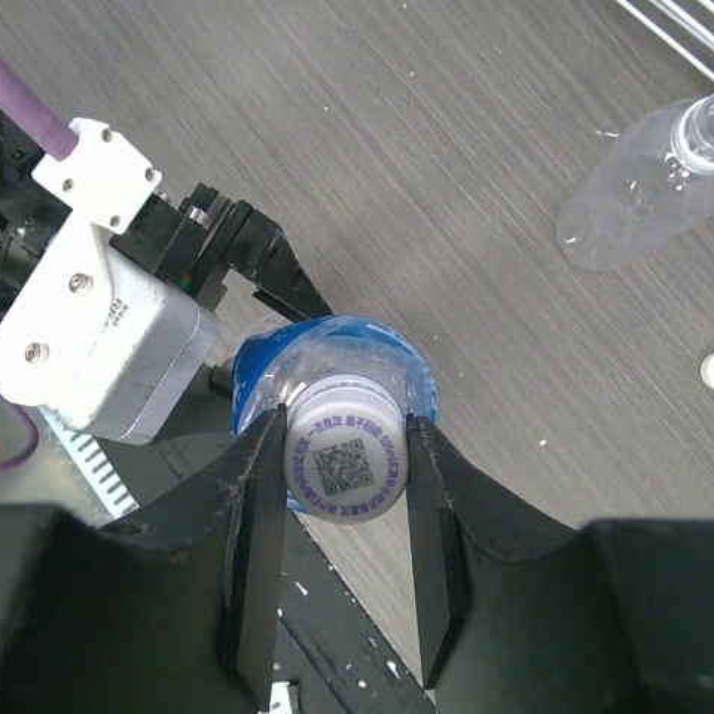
If the white cap at (347, 446) were turned to face the plain bottle at (667, 174), would it be facing to the left or right in the photo? Right.
Suppose a robot drags the plain bottle at (667, 174) a little to the left. Relative to the image, is that away from the centre or toward the centre? Toward the centre.
Taking the top-left corner as the origin, which would have the maximum y pixel coordinate, the white cap at (347, 446) or the plain bottle at (667, 174)? The white cap.
Compared with the plain bottle at (667, 174), does the white cap at (347, 446) have more room between it and the photo's top edge? Yes.
